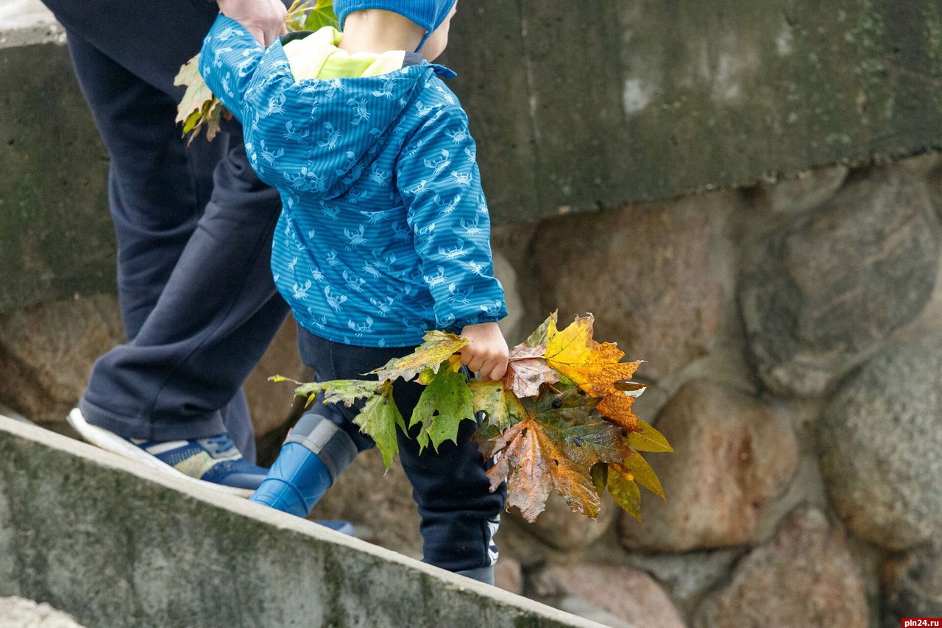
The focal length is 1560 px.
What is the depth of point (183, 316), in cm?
238.0
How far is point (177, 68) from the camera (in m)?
2.311
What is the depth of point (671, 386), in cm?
304.1
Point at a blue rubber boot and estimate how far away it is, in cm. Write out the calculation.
Location: (298, 484)
Edge pixels: (275, 463), (352, 536)
Apparent span = √((352 - 275)² + (536 - 463)²) = 106 px
Physical span ≈ 15.1 cm
Distance from the camera = focal length · physical span / apparent span = 1560 · 15.1 / 106 = 222.2 cm
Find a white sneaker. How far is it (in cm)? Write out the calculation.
Location: (140, 453)
Edge pixels: (66, 419), (247, 496)
Apparent span = √((247 - 66)² + (496 - 419)²) = 197 px
Physical span ≈ 29.8 cm
Distance from the camera = focal length · physical span / apparent span = 1560 · 29.8 / 197 = 236.0 cm
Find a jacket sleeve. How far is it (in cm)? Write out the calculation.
Location: (450, 221)
Edge pixels: (430, 117), (470, 322)
Apparent span = √((470 - 430)² + (322 - 117)²) = 209 px
Physical span ≈ 26.6 cm
Distance from the camera = focal length · physical span / apparent span = 1560 · 26.6 / 209 = 198.5 cm
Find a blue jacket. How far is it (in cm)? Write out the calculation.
Location: (363, 193)
Edge pixels: (228, 18), (460, 329)
Apparent span = √((460 - 228)² + (329 - 18)²) = 388 px
Physical span ≈ 50.6 cm
Distance from the camera = focal length · physical span / apparent span = 1560 · 50.6 / 388 = 203.4 cm
